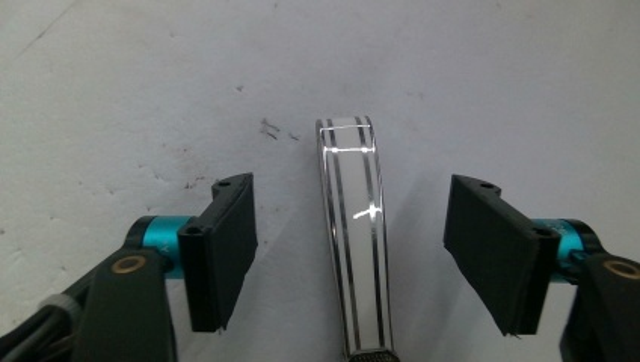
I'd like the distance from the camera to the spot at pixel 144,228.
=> Approx. 7.6 centimetres
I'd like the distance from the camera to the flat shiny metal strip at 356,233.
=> Approx. 9.3 centimetres
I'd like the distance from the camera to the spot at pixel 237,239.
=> Approx. 8.0 centimetres
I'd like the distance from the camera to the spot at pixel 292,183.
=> Approx. 11.7 centimetres
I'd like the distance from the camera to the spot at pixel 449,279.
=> Approx. 11.0 centimetres
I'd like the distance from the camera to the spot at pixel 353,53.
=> Approx. 13.3 centimetres
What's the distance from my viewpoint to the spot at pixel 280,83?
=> Approx. 12.8 centimetres
